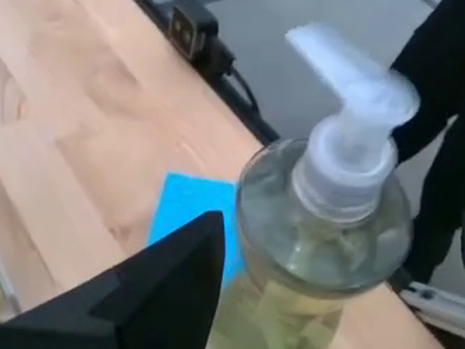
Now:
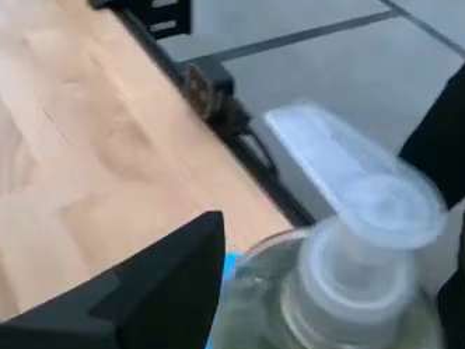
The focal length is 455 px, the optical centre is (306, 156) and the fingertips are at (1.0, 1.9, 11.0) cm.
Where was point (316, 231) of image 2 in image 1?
[320, 126]
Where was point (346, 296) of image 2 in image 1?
[345, 168]
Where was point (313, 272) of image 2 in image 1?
[320, 151]
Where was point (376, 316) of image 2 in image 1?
[366, 181]
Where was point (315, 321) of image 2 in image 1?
[321, 188]
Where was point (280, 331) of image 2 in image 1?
[294, 205]
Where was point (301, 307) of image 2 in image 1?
[311, 185]
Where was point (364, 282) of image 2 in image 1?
[358, 160]
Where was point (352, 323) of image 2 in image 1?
[348, 186]
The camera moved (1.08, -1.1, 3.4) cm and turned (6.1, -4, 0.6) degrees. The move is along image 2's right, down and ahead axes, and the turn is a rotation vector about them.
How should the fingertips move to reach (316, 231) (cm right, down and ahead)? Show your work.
In image 1: (320, 126)
Lens distortion: small
Without the rotation = (320, 126) rotated by (-6.1, 4, -0.6) degrees = (352, 174)
Shift in y = 174 − 231 = -57 px
Pixels from centre = 174 − 156 = 18 px
Depth = (focal length × move down − pixels from centre × move ahead) / shift = (455 × (-1.1) − 18 × 3.4) / (-57) = (-500.5 − 61.2) / (-57) = -561.7 / (-57) = 9.9 cm
Right of the camera = (x − centre x) × depth / focal length = (316 − 306) × 9.9 / 455 = 0.2 cm
Down from the camera = (y − centre y) × depth / focal length = (231 − 156) × 9.9 / 455 = 1.6 cm
Offset = (right, down, depth) − fingertips = (0.2, 1.6, 9.9) − (1.0, 1.9, 11.0) = (-0.8, -0.3, -1.1) cm
Between the fingers? yes
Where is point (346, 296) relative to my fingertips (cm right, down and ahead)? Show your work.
In image 1: (345, 168)
Lens distortion: small
Without the rotation = (345, 168) rotated by (-6.1, 4, -0.6) degrees = (378, 217)
Shift in y = 217 − 296 = -79 px
Pixels from centre = 217 − 156 = 61 px
Depth = (focal length × move down − pixels from centre × move ahead) / shift = (455 × (-1.1) − 61 × 3.4) / (-79) = (-500.5 − 207.4) / (-79) = -707.9 / (-79) = 9.0 cm
Right of the camera = (x − centre x) × depth / focal length = (346 − 306) × 9.0 / 455 = 0.8 cm
Down from the camera = (y − centre y) × depth / focal length = (296 − 156) × 9.0 / 455 = 2.8 cm
Offset = (right, down, depth) − fingertips = (0.8, 2.8, 9.0) − (1.0, 1.9, 11.0) = (-0.2, 0.9, -2.0) cm
Between the fingers? yes
